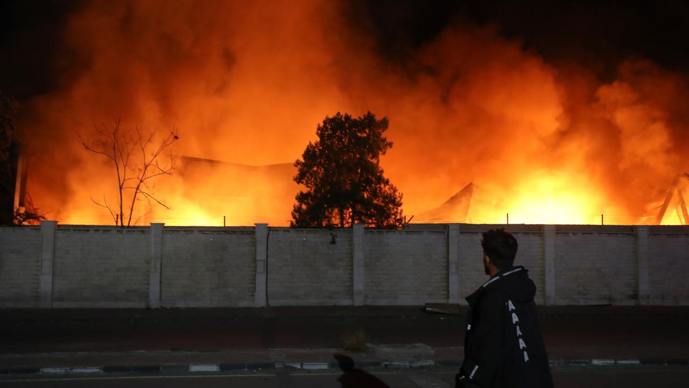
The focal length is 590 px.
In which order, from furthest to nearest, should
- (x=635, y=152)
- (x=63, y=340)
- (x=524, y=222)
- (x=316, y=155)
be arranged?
(x=635, y=152) > (x=524, y=222) > (x=316, y=155) > (x=63, y=340)

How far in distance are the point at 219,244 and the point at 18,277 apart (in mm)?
6129

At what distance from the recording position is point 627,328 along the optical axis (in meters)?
15.0

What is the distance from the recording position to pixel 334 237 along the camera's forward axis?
19469mm

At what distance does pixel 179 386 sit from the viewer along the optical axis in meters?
8.13

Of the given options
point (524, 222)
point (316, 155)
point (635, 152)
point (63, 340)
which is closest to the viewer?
point (63, 340)

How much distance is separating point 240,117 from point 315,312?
31.6 metres

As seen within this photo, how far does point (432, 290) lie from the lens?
19703mm

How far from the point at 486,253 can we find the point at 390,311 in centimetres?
1482

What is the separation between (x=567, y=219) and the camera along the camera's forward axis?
39750 millimetres

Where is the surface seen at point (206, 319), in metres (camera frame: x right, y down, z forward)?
(-3.90, 3.53, 16.69)

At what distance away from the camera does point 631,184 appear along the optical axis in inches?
1668

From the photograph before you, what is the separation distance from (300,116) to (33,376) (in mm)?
42325

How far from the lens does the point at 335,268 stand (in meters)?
19.4

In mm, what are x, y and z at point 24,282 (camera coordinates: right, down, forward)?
(-9790, 2709, 18094)

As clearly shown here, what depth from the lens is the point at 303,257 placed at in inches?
760

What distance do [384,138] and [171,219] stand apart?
16.1 meters

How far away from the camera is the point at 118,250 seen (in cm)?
1853

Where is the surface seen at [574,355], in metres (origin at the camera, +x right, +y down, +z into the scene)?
(4.01, 2.81, 10.32)

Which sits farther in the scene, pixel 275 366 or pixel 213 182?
pixel 213 182

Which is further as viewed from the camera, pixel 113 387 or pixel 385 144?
pixel 385 144

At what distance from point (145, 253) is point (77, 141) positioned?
22.8 metres

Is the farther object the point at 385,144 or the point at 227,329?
the point at 385,144
